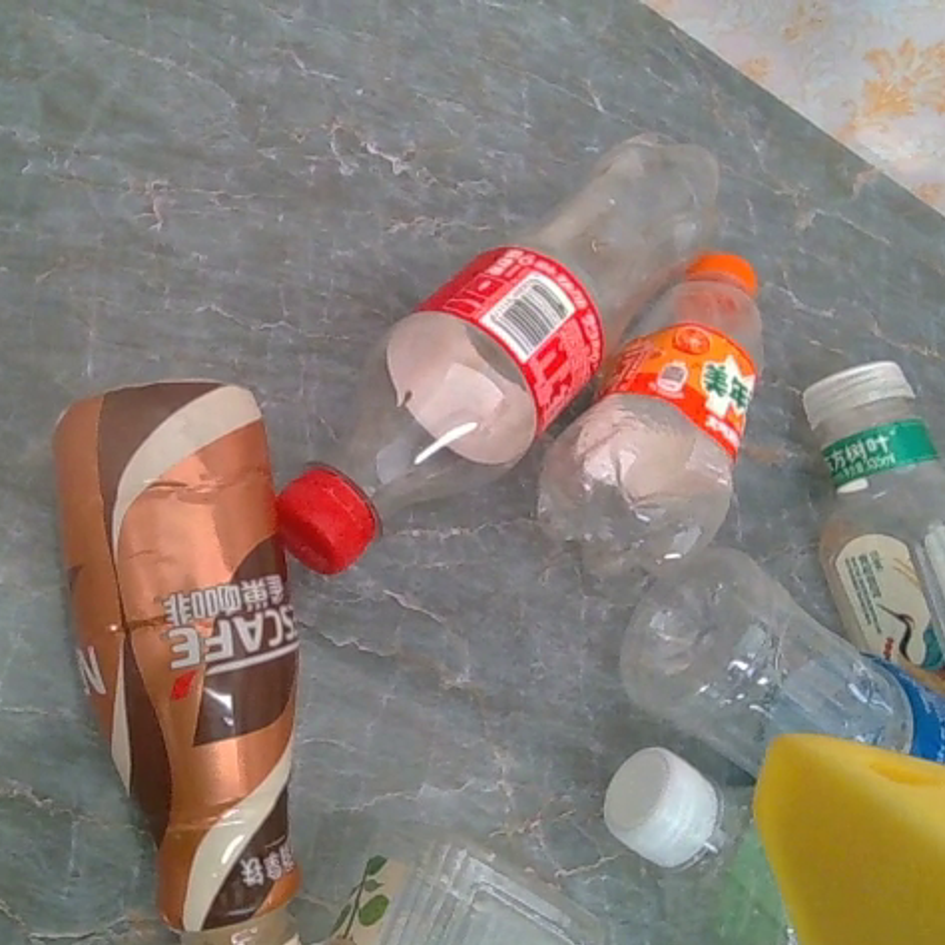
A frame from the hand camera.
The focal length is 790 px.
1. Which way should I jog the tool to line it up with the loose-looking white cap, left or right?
Right.
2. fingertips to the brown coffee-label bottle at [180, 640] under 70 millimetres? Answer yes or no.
No.
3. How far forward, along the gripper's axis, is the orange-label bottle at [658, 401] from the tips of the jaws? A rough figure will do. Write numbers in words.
One hundred eighty-eight millimetres.
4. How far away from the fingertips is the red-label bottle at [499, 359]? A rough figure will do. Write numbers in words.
One hundred seventy-three millimetres.
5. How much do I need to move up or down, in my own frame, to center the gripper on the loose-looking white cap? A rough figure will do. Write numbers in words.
Down: one hundred eighteen millimetres.
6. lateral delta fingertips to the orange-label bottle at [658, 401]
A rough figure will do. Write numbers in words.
Right: one hundred millimetres.
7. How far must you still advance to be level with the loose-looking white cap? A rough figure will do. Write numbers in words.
One hundred one millimetres.
